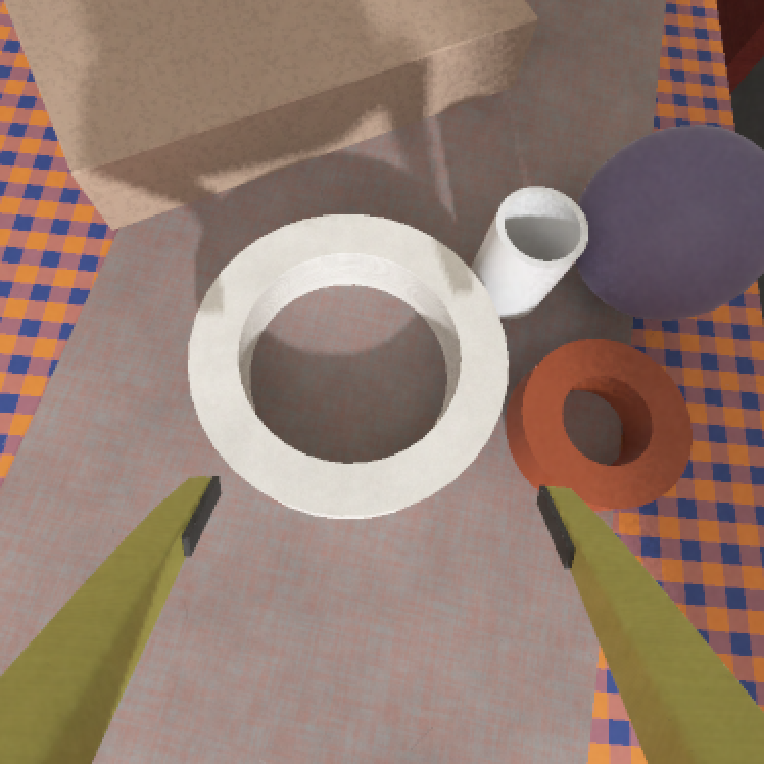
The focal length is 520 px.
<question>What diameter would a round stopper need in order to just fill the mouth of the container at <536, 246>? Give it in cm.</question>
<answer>approx. 2.6 cm</answer>
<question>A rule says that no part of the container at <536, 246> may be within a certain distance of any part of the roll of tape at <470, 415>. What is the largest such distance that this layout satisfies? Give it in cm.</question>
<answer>approx. 0.5 cm</answer>
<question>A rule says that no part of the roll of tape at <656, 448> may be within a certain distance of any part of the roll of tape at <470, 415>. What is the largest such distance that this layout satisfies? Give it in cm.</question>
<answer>approx. 0.8 cm</answer>
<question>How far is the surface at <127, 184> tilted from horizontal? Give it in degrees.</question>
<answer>approx. 90°</answer>
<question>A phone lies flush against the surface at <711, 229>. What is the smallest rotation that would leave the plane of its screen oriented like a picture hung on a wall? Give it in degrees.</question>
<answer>approx. 53°</answer>
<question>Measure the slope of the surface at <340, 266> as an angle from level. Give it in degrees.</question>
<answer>approx. 90°</answer>
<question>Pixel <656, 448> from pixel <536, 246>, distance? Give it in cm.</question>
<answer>approx. 8.7 cm</answer>
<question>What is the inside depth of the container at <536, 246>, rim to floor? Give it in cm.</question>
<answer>approx. 3.8 cm</answer>
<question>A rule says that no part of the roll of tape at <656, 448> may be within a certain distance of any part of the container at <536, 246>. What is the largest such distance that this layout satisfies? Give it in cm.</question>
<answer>approx. 2.1 cm</answer>
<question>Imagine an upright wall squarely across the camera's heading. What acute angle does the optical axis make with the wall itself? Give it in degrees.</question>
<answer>approx. 17°</answer>
